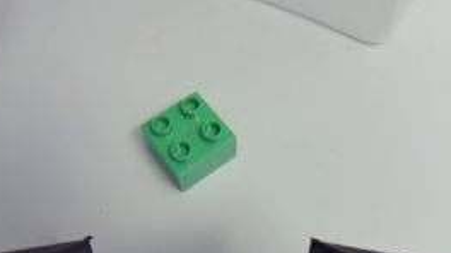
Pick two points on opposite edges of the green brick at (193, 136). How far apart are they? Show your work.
Real span ≈ 3.1 cm
Opposite edges: (160, 159), (219, 120)
Apparent span = √((219 - 160)² + (159 - 120)²) = 71 px
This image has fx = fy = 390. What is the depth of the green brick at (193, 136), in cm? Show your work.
Depth = focal length · real span / apparent span = 390 · 3.1 / 71 = 17.0 cm
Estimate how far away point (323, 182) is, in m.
0.177
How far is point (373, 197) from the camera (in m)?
0.172
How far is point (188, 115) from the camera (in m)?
0.173
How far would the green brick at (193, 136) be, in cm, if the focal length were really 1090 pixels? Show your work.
Depth = focal length · real span / apparent span = 1090 · 3.1 / 71 = 47.6 cm
